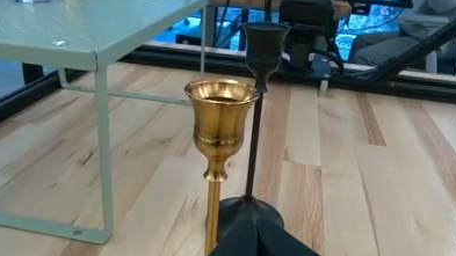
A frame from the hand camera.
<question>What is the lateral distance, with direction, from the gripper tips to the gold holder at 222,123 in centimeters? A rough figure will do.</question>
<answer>left by 1</answer>
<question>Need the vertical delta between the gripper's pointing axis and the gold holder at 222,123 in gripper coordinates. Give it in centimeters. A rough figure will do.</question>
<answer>up by 2</answer>
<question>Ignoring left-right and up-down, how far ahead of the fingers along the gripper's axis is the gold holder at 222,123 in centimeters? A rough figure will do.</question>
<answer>7</answer>
